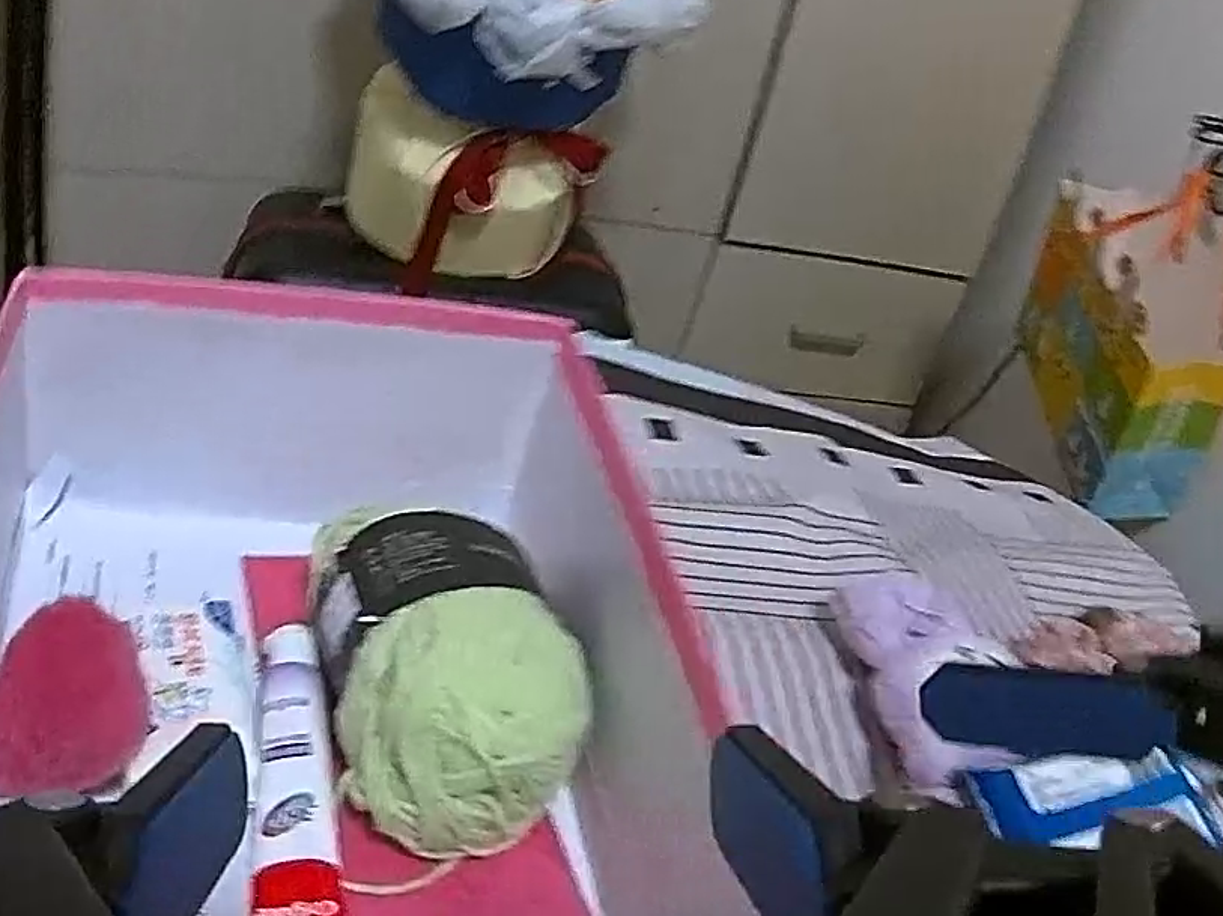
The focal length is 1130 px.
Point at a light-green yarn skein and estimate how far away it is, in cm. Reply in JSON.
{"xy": [467, 694], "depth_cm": 31.7}
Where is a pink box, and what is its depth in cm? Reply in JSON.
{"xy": [149, 429], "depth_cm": 41.9}
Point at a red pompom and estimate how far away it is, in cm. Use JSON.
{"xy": [65, 721], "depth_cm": 31.5}
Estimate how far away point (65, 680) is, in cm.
31.9
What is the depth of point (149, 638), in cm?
36.6
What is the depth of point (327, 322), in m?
0.401
